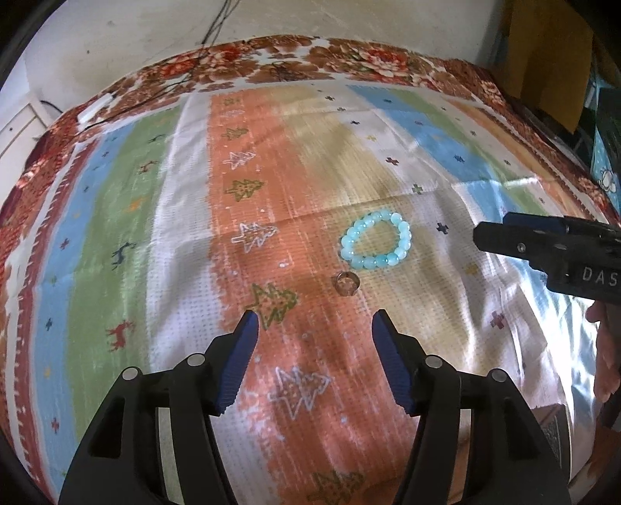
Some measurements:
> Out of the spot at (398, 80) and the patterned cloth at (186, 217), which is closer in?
patterned cloth at (186, 217)
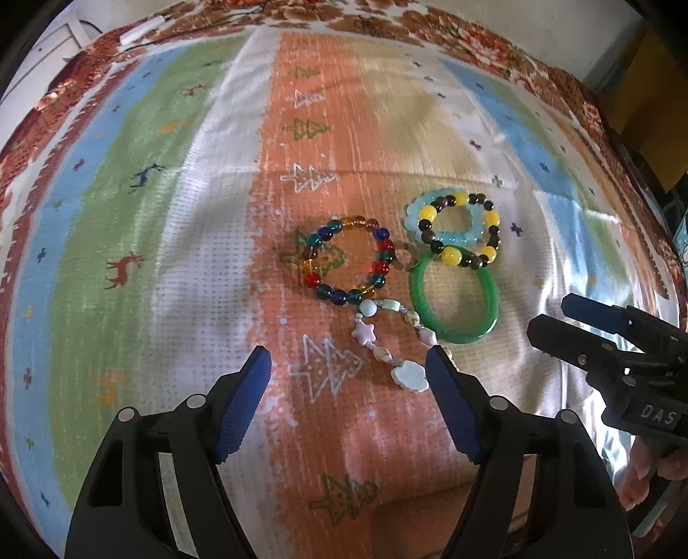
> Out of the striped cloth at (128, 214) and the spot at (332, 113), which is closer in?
striped cloth at (128, 214)
